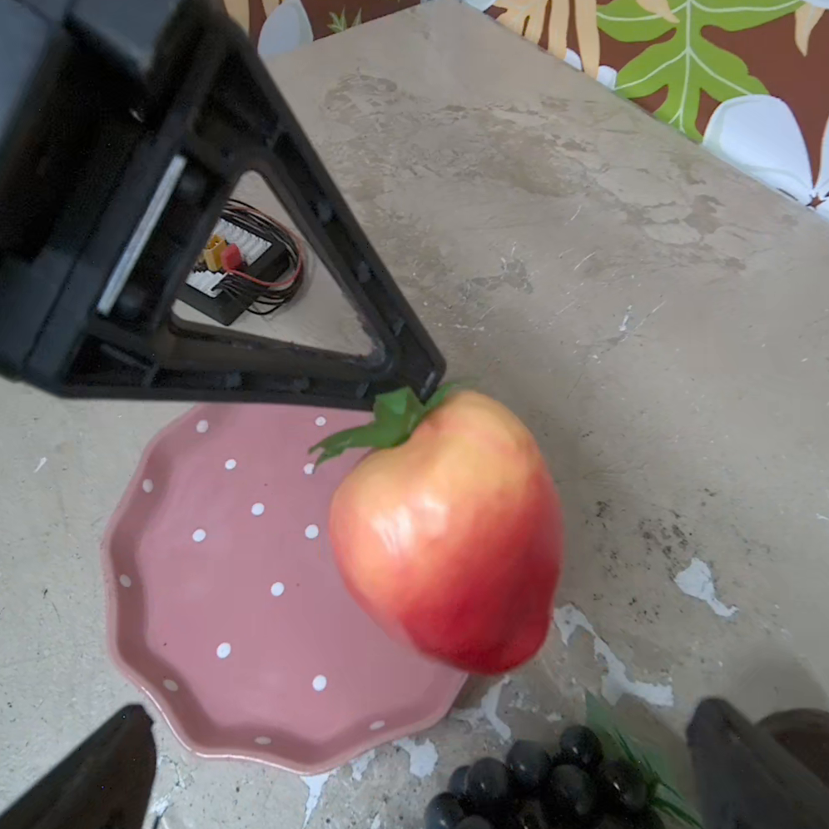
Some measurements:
<question>gap between jaw tips and the smooth red apple? Use centimeters.</question>
<answer>roughly 3.9 cm</answer>
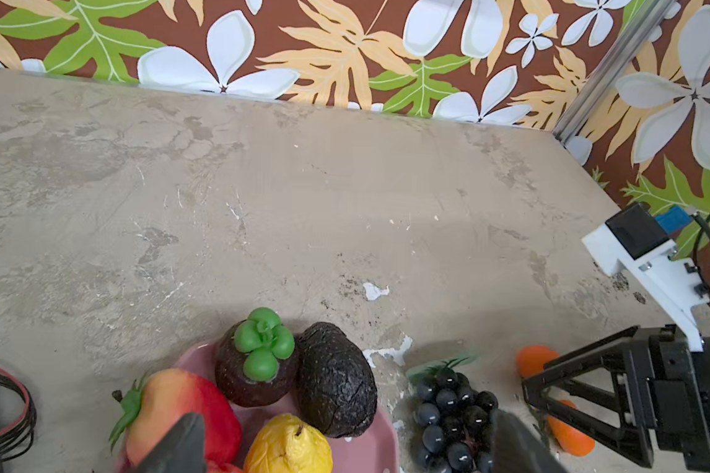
<question>gap between jaw tips and the green-topped mangosteen seen at (254, 353)? Use centimeters.</question>
<answer>roughly 20.8 cm</answer>
